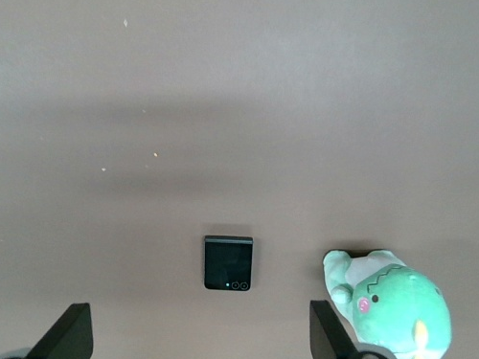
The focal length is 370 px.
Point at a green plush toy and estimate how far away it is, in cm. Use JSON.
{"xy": [397, 311], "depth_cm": 38.6}
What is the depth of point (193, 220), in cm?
55.0
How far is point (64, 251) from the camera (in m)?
0.571
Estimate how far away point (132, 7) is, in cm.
48.1
